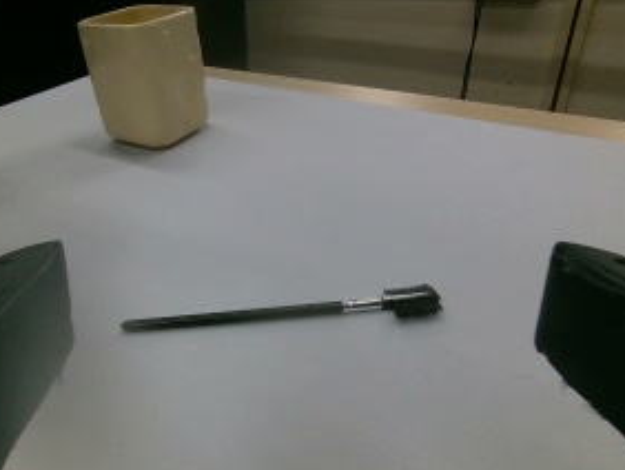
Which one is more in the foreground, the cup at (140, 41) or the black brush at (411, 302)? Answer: It's the black brush.
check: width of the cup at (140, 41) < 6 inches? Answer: Yep.
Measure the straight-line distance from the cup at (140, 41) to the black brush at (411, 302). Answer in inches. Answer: I get 11.4 inches.
